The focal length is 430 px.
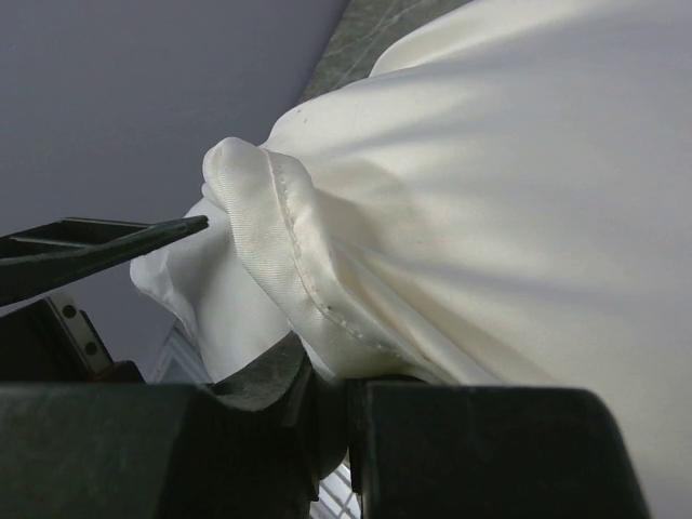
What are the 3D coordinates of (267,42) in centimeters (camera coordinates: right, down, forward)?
(-15.8, -38.9, 76.4)

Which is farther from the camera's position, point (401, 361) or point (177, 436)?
point (401, 361)

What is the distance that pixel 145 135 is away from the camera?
2.226 ft

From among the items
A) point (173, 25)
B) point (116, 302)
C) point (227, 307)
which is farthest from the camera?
point (116, 302)

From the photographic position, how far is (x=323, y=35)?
0.84m

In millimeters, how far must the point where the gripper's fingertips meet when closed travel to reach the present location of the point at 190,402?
117

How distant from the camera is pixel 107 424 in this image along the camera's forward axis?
0.104 ft

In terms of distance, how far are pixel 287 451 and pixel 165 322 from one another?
88.5 cm

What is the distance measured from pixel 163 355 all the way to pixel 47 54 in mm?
558

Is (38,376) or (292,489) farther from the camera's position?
(38,376)

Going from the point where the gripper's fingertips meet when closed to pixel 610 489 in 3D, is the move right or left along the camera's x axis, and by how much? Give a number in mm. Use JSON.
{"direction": "right", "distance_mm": 23}

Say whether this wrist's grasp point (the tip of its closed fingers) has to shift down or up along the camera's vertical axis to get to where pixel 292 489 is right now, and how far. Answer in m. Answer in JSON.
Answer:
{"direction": "down", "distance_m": 0.019}

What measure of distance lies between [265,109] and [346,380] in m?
0.81

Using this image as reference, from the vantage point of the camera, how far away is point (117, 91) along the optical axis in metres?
0.63

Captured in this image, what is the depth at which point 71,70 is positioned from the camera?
580mm

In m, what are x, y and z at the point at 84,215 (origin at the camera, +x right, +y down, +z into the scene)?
(-0.422, -0.065, 0.658)

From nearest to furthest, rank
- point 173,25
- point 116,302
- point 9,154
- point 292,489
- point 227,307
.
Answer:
point 292,489 < point 227,307 < point 9,154 < point 173,25 < point 116,302

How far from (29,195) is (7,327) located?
0.53 metres

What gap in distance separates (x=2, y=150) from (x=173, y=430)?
0.71 m

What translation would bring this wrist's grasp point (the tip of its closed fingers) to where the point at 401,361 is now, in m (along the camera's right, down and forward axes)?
(0.015, 0.003, -0.063)

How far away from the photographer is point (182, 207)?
0.77 m

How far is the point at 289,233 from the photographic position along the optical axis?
0.10m

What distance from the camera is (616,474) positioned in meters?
0.03

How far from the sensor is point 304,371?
8.4cm

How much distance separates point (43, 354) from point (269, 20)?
729 millimetres

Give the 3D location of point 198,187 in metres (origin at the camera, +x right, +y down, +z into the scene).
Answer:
(-0.286, -0.128, 0.776)

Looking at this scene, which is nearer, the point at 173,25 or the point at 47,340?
the point at 47,340
